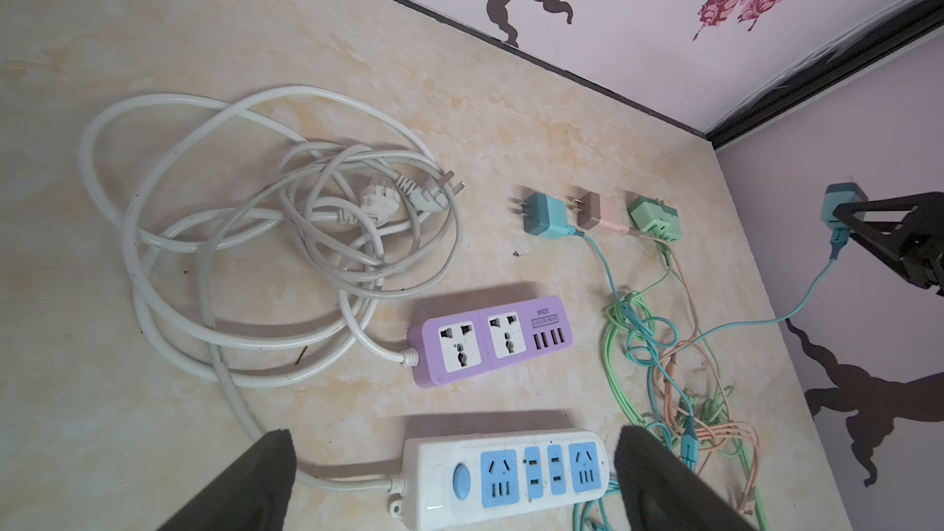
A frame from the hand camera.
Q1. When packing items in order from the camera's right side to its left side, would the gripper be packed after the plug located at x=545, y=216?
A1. yes

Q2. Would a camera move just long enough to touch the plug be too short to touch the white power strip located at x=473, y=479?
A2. no

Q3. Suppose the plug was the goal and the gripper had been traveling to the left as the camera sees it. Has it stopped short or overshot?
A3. overshot

